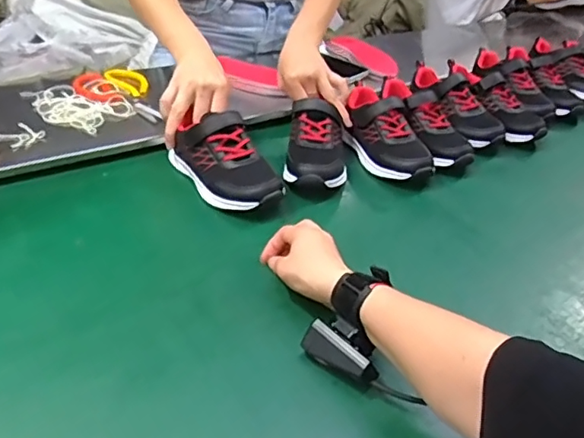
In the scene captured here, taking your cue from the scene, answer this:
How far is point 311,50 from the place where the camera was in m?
0.83

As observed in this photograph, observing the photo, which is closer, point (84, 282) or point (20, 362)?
point (20, 362)

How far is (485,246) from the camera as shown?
65.7cm

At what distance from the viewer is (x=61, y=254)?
1.989 ft

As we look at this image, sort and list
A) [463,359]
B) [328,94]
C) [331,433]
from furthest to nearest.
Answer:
[328,94], [331,433], [463,359]

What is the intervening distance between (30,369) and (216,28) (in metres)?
0.72

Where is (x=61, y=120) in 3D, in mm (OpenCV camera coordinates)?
(-321, -141, 803)

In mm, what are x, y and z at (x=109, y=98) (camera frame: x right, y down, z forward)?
(-272, -183, 849)

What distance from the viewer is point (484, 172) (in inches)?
31.17

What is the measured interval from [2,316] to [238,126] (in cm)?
33.2

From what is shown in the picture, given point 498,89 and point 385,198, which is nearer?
point 385,198

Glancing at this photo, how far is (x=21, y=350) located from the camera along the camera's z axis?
0.51 m

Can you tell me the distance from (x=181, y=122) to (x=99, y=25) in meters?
1.34

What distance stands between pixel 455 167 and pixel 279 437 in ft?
1.58

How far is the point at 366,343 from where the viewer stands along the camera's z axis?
0.48 m

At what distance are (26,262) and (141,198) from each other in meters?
0.15

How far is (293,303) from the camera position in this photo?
57.0 centimetres

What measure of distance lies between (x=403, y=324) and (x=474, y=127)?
1.673 ft

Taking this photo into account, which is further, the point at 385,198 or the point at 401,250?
the point at 385,198

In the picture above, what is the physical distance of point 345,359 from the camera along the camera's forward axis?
47.9cm

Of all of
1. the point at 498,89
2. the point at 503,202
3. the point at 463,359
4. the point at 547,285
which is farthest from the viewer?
the point at 498,89

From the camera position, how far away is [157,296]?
566 millimetres

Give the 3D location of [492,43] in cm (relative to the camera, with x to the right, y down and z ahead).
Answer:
(55.9, -48.8, 145.7)
